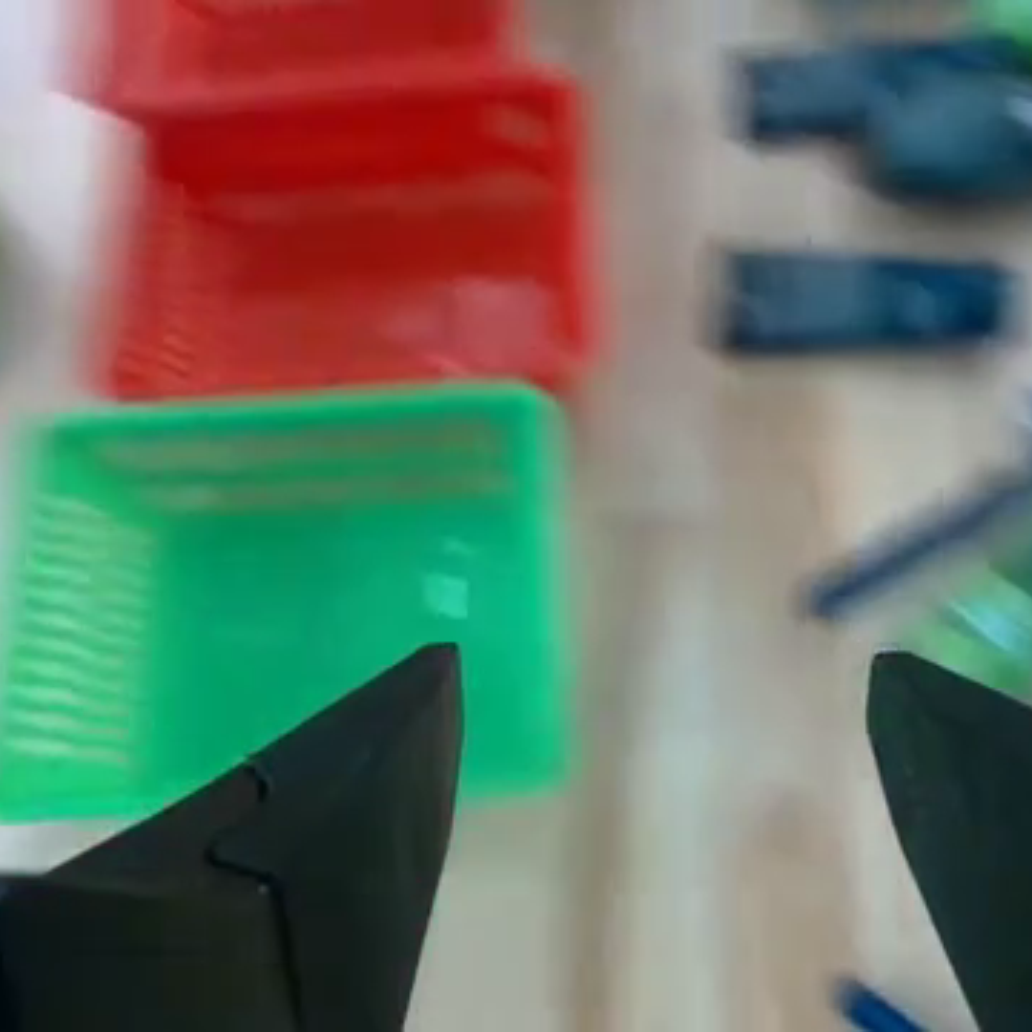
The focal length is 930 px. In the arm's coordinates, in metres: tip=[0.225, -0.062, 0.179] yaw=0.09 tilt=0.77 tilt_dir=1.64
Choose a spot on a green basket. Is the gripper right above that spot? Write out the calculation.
Green basket: at (279, 589)
Spot straight below the gripper: (610, 842)
Error right in the picture ~ -0.107 m
Error up in the picture ~ 0.078 m
Picture right, in the arm's axes = (cos(yaw), sin(yaw)) = (cos(0.09), sin(0.09)) = (0.996, 0.090)
Picture up, in the arm's axes = (-sin(yaw), cos(yaw)) = (-0.090, 0.996)
Move = error right * picture right + error up * picture up = -0.107 * (0.996, 0.090) + 0.078 * (-0.090, 0.996) = (-0.114, 0.068) m
New position = tip + move = (0.225, -0.062) + (-0.114, 0.068) = (0.111, 0.006) m
Distance to move = sqrt((-0.114)**2 + 0.068**2) = 0.133 m
Lined up (within 0.02 m)? 0.133 >= 0.02, so no
